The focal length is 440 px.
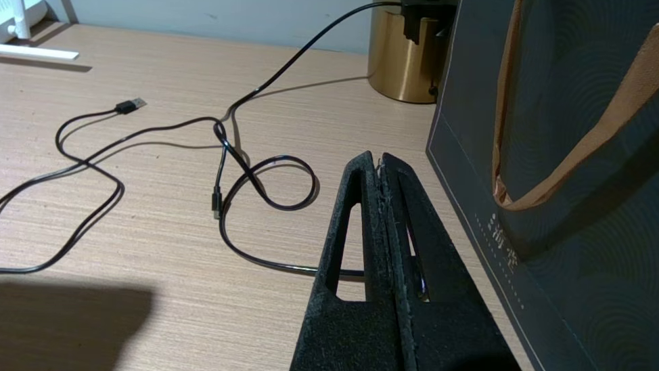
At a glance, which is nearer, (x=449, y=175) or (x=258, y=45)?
(x=449, y=175)

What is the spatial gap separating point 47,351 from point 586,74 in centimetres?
37.5

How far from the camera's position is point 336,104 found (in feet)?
1.751

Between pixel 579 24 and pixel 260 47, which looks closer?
pixel 579 24

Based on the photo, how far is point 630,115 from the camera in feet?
0.530

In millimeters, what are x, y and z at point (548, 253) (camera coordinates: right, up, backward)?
(139, -43, -274)

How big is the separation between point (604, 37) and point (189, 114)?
424 mm

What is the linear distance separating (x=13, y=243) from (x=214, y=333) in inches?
7.82

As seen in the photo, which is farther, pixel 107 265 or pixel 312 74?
pixel 312 74

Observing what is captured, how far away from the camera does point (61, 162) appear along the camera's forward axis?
44.3 centimetres

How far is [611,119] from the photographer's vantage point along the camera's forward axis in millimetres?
170

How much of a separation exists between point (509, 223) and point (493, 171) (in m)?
0.053

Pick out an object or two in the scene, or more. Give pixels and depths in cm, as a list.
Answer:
- dark paper bag (616, 175): 21.5 cm

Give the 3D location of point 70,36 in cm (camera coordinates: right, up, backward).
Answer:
(-38.3, 22.0, -64.8)

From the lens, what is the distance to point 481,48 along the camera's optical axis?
327mm

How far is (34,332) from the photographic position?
0.310 m

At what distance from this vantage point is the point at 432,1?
48.3 centimetres

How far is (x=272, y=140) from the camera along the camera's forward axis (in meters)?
0.480
